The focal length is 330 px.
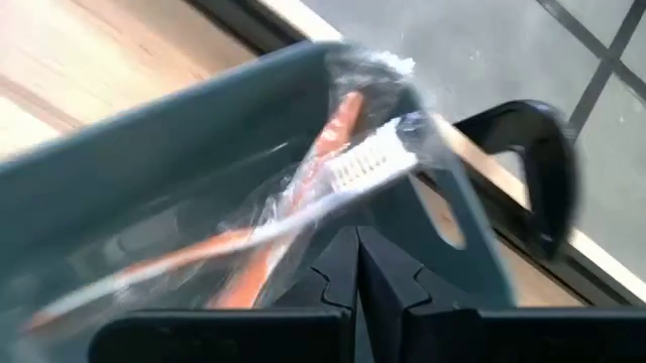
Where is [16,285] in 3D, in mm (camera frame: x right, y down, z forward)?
(-138, 46, 143)

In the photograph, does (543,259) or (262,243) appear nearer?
(262,243)

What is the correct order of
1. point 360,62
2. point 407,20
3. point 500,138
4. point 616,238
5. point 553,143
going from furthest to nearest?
point 616,238, point 407,20, point 500,138, point 553,143, point 360,62

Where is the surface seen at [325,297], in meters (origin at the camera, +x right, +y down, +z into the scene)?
(-0.001, 0.022, 0.061)

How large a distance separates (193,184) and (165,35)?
84mm

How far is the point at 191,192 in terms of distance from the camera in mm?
161

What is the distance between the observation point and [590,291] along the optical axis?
214 millimetres

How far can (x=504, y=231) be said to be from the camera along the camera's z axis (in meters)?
0.206

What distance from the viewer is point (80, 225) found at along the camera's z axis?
145 millimetres

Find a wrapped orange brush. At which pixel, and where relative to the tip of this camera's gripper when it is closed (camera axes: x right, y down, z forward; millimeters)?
(304,192), offset (-20, -14, 9)

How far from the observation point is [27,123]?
15.6 cm

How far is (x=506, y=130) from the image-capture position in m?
0.207

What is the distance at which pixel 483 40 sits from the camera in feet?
4.195

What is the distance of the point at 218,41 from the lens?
18.1 centimetres

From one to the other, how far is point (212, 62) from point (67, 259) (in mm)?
120

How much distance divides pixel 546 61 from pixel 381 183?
1.615m

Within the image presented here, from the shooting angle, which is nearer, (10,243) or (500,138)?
(10,243)

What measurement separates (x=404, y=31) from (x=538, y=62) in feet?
2.039
